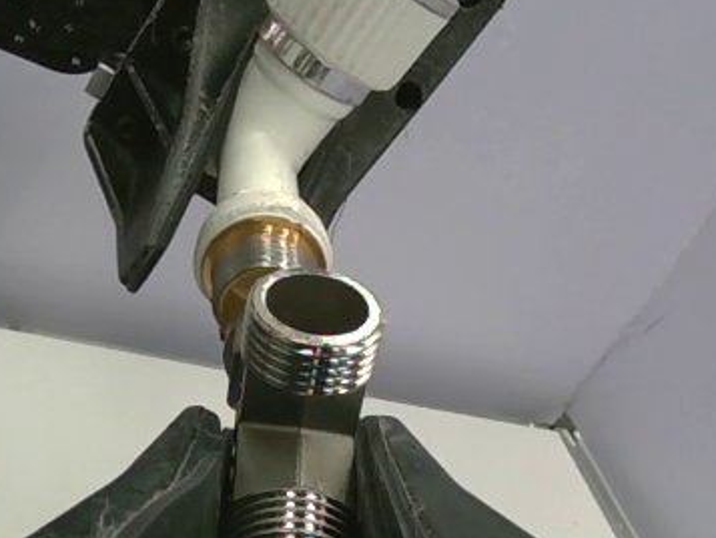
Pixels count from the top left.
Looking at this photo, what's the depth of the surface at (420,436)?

About 913 millimetres from the camera.

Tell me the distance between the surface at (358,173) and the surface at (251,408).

Best guess: 108 millimetres.

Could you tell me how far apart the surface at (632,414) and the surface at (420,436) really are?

They're about 249 millimetres apart.

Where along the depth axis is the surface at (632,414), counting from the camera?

Somewhere near 977 millimetres.

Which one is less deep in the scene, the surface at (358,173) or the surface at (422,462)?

The surface at (422,462), I think.

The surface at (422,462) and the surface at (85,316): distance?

Close to 779 millimetres.

